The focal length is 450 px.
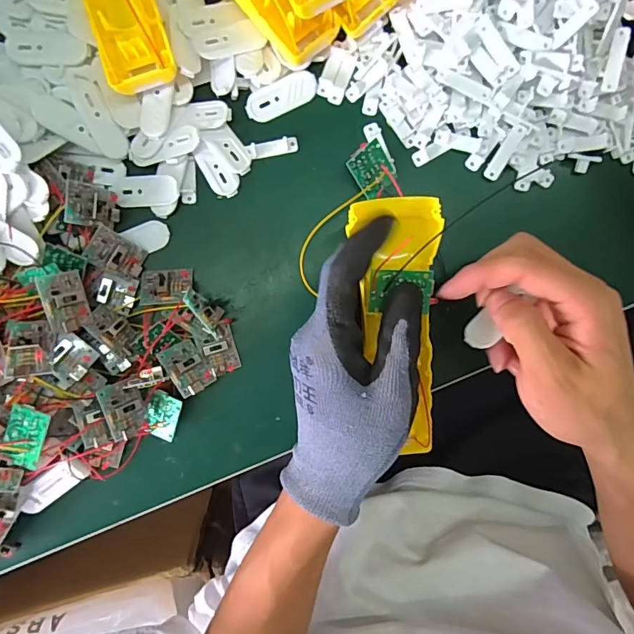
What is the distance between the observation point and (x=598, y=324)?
8.75 inches

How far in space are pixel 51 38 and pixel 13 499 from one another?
30.1 centimetres

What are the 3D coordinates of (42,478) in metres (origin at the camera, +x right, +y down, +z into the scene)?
(-0.191, 0.112, 0.311)

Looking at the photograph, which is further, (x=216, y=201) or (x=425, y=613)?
(x=425, y=613)

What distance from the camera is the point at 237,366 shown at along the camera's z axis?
31.9 cm

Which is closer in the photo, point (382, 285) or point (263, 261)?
point (382, 285)

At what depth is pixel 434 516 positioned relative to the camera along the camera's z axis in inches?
15.39

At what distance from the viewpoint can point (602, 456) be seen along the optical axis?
24.6 centimetres

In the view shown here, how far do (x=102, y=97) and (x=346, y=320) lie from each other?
21.5 cm

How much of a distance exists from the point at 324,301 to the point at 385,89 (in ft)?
0.547

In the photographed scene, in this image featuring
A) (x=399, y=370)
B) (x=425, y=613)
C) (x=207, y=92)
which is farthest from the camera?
(x=425, y=613)

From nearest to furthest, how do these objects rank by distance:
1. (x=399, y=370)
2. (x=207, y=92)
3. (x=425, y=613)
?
(x=399, y=370) → (x=207, y=92) → (x=425, y=613)

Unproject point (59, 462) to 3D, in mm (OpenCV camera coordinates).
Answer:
(-177, 100, 307)

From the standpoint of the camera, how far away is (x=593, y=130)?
0.987 feet

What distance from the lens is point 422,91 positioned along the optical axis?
28.9 centimetres

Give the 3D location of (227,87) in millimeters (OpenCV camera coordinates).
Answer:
(-59, -150, 296)

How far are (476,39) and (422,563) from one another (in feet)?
1.249

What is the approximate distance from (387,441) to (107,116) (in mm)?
266

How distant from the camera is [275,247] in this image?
318mm

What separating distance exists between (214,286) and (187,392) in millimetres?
77

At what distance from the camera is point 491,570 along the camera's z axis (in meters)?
0.344

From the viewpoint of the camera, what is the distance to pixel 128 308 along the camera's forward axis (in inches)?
12.41

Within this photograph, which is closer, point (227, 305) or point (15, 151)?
point (15, 151)
